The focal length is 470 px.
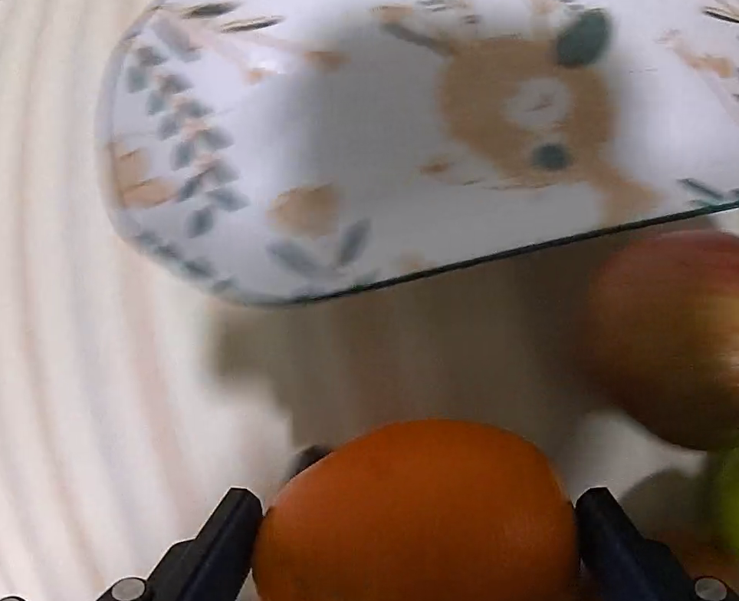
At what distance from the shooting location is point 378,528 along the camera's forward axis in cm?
8.5

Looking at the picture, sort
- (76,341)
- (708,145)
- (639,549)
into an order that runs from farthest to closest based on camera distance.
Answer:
(76,341) > (708,145) > (639,549)

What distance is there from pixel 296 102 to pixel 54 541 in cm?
23.2

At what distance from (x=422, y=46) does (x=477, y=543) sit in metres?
0.17

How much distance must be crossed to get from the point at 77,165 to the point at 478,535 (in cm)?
22.4

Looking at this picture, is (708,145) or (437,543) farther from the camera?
(708,145)

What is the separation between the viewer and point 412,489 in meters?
0.09

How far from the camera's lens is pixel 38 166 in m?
0.19

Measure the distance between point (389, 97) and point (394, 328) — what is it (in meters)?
0.09

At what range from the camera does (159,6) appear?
7.47 inches

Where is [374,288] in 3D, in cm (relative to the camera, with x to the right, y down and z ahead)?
(0.2, -0.4, 16.5)

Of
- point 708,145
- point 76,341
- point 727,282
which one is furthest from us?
point 76,341

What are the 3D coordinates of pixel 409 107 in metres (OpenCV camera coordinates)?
(0.013, -0.071, 0.163)

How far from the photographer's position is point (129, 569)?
0.17 m

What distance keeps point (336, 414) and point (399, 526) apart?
0.08 meters

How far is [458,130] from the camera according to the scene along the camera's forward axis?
0.16 metres

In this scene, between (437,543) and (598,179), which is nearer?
(437,543)

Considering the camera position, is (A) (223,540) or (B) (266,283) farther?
(B) (266,283)

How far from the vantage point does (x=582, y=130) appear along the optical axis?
154mm

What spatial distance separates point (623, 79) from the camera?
0.505 feet

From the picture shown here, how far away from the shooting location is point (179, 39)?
0.569 ft

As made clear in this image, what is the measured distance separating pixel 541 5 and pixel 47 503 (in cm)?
31.7

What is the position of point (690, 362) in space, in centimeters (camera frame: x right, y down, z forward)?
(8.5, 1.4, 10.4)
